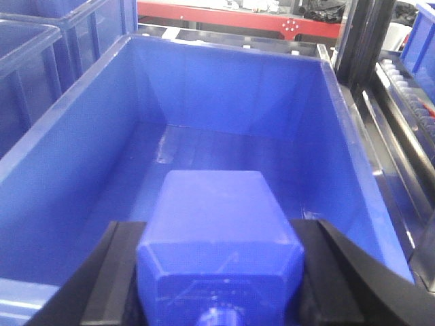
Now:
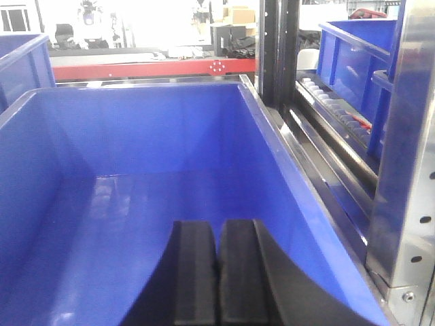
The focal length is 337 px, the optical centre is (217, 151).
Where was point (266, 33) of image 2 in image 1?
[358, 6]
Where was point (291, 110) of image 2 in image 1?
[364, 91]
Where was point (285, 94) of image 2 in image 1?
[362, 74]
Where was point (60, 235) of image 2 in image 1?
[134, 171]
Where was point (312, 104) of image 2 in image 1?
[388, 88]
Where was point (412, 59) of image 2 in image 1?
out of view
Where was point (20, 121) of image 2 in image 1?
[116, 64]
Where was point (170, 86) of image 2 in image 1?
[253, 53]
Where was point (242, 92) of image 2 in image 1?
[324, 72]
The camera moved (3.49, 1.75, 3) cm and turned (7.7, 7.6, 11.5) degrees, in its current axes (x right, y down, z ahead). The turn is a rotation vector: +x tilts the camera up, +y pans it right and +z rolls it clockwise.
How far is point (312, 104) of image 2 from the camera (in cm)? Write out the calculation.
Same point in image 1: (388, 88)
Lens distortion: small
With the camera's turn undone = (388, 88) rotated by (-7.7, -7.6, -11.5) degrees = (322, 110)
Disparity in x = 322 - 312 = 10 px
Pixels from centre = 322 - 217 = 105 px
Depth = (focal length × move right - pixels from centre × move ahead) / disparity = (337 × 3.49 - 105 × 3) / 10 = (1176.13 - 315) / 10 = 861.13 / 10 = 86.1 cm
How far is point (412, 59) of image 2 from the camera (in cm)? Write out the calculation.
Same point in image 1: out of view, so can't triangulate
Estimated depth ≈ 30.9 cm
